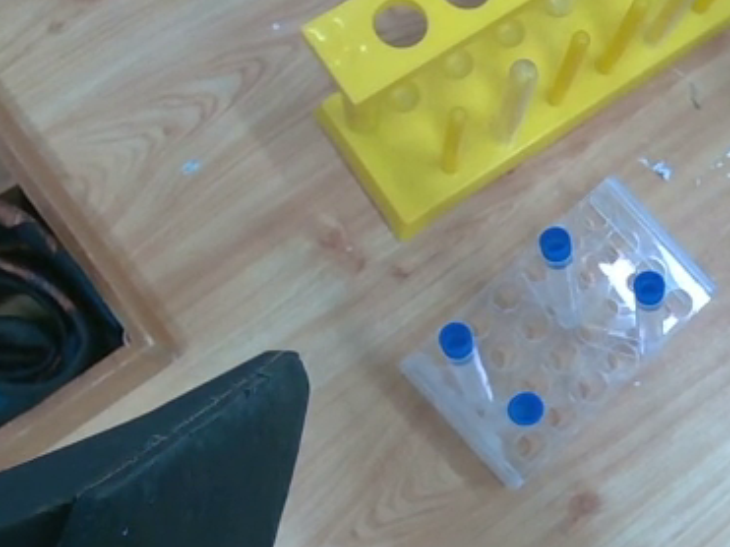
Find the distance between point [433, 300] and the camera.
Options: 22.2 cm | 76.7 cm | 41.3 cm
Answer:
41.3 cm
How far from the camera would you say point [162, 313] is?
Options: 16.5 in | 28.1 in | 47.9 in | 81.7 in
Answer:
16.5 in
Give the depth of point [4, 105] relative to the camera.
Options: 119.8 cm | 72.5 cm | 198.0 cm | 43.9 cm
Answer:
43.9 cm
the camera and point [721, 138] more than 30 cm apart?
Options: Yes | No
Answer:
Yes
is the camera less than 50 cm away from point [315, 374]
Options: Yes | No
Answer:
Yes
